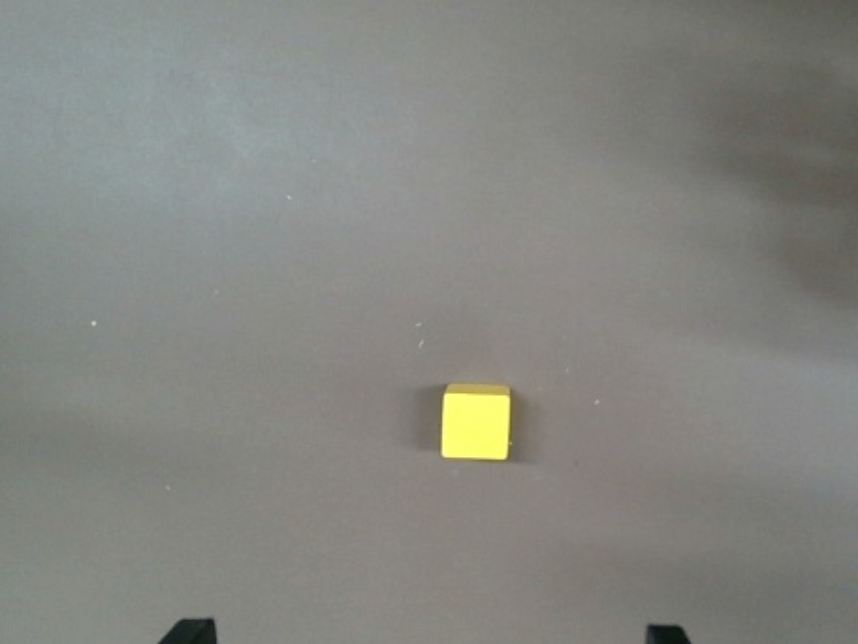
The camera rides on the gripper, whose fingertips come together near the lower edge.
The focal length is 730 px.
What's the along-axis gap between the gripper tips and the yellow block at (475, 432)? roughly 0.375 m
